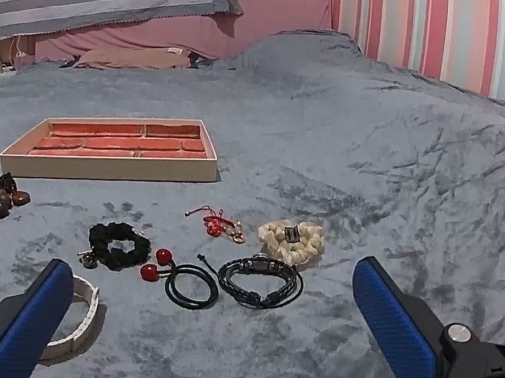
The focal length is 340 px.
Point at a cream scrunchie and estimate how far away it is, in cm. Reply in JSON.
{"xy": [272, 234], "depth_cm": 33.6}
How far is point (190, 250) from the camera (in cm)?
34.5
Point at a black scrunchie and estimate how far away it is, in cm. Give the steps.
Position in the image: (101, 234)
Endpoints: (90, 248), (150, 244)
Size in pixels = √((150 - 90)² + (248 - 244)²) = 60 px
True size ≈ 6.0 cm
Distance from the camera = focal length · true size / size in pixels = 340 · 6.0 / 60 = 34.0 cm
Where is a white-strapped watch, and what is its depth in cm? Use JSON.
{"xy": [86, 291], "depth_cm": 25.3}
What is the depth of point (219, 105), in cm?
100.0
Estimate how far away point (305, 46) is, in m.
1.770
